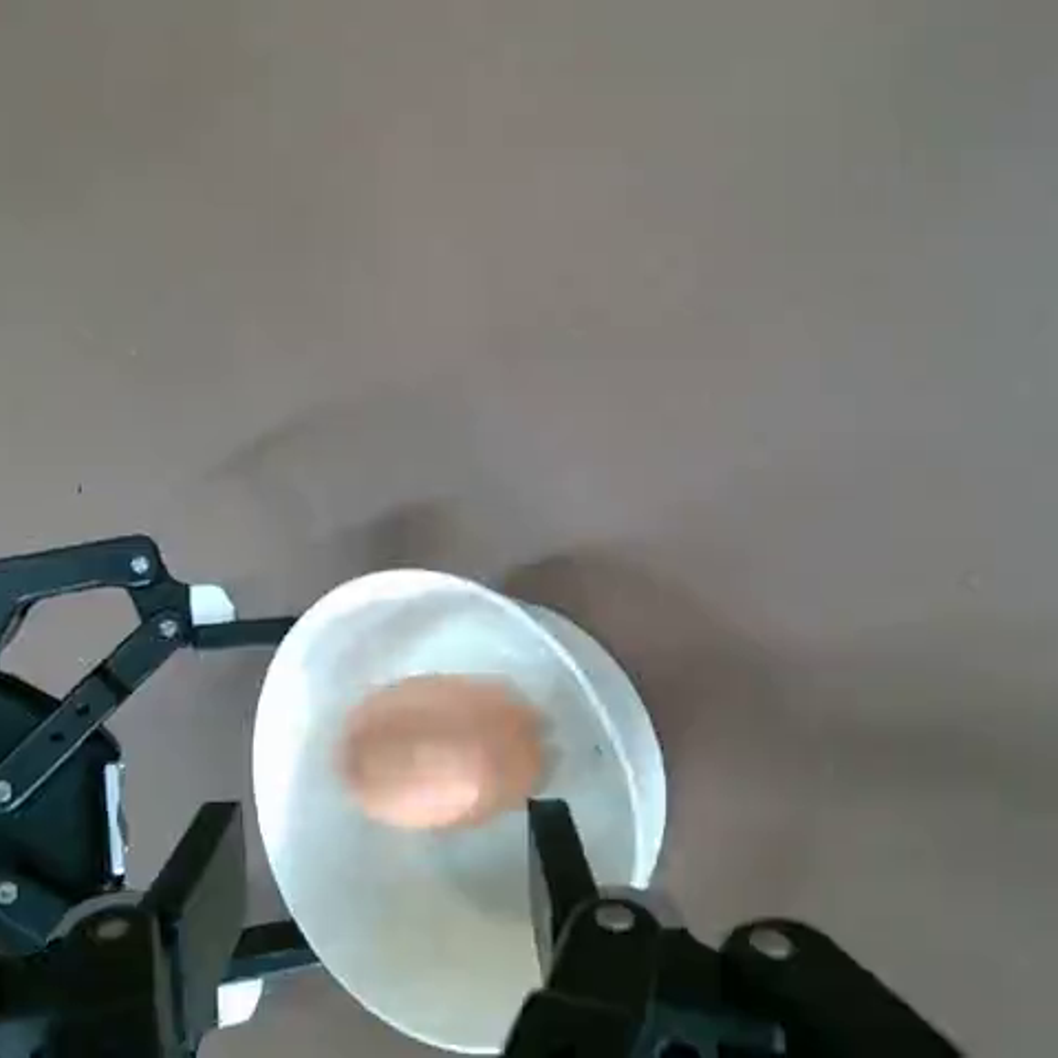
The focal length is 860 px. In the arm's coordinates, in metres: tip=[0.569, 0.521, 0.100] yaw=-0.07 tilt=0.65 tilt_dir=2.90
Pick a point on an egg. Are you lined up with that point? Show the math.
Egg: at (435, 752)
Where the gripper would land if lowered straight down: (595, 738)
Offset right in the image ≈ -0.030 m
Offset up in the image ≈ -0.001 m
Image right, in the arm's axes = (cos(yaw), sin(yaw)) = (cos(-0.07), sin(-0.07)) = (0.998, -0.070)
Image up, in the arm's axes = (-sin(yaw), cos(yaw)) = (0.070, 0.998)
Move = offset right × image right + offset up × image up = -0.030 × (0.998, -0.070) + (-0.001) × (0.070, 0.998) = (-0.030, 0.001) m
Goal = tip + move = (0.569, 0.521) + (-0.030, 0.001) = (0.539, 0.522) m
Distance to move = √((-0.030)² + 0.001²) = 0.030 m
Lined up (within 0.02 m)? 0.030 ≥ 0.02, so no
